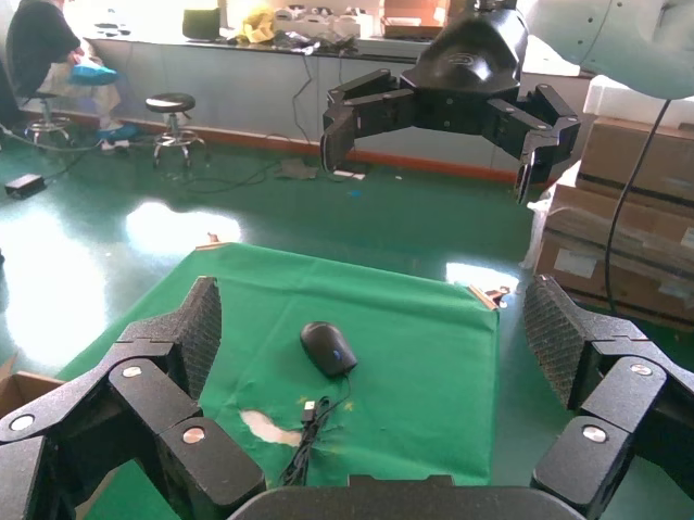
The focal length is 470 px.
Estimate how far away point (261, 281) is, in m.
0.86
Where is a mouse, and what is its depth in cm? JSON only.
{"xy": [328, 347], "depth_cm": 67.8}
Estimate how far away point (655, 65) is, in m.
0.56
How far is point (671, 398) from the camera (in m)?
0.10
